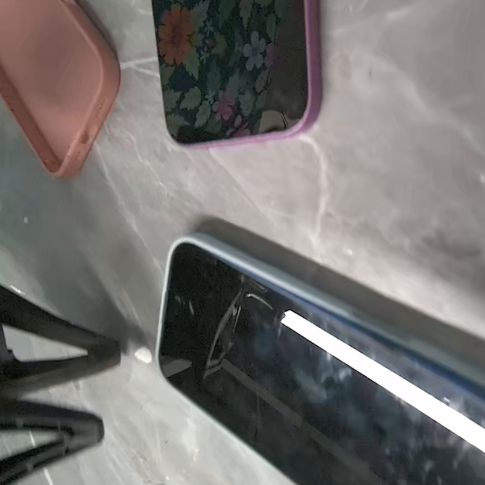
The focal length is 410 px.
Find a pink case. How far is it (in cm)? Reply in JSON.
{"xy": [45, 55], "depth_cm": 22.0}
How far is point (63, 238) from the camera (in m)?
0.24
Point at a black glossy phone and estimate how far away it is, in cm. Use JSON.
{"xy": [362, 400], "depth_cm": 14.9}
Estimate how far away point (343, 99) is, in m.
0.14
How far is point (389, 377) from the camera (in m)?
0.14
